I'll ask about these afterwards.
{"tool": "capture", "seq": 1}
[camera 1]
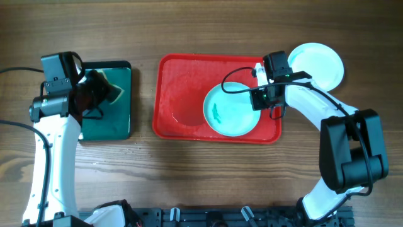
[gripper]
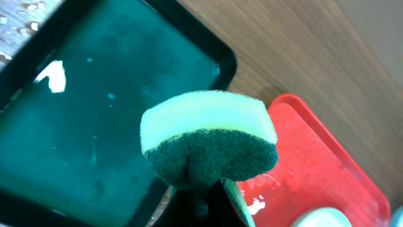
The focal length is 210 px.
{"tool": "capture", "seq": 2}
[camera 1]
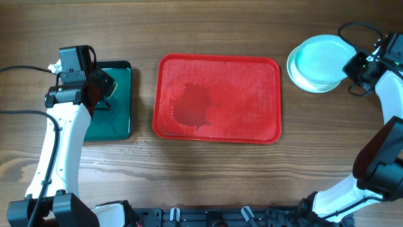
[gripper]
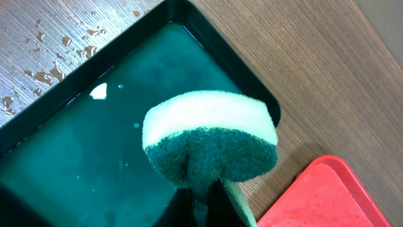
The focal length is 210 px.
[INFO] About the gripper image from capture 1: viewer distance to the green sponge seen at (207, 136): 7 centimeters
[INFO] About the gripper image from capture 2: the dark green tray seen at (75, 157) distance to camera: 21 centimeters
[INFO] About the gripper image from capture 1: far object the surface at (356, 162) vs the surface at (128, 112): The surface at (356, 162)
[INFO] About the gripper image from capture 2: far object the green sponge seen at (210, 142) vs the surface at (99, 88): The surface at (99, 88)
